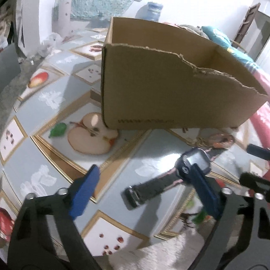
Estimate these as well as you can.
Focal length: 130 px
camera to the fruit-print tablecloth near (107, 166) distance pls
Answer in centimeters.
14.5cm

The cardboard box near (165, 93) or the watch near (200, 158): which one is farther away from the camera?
the watch

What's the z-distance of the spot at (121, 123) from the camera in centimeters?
16.0cm

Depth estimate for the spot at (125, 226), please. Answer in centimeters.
11.3cm

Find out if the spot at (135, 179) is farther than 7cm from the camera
yes

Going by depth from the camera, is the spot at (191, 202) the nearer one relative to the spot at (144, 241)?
no

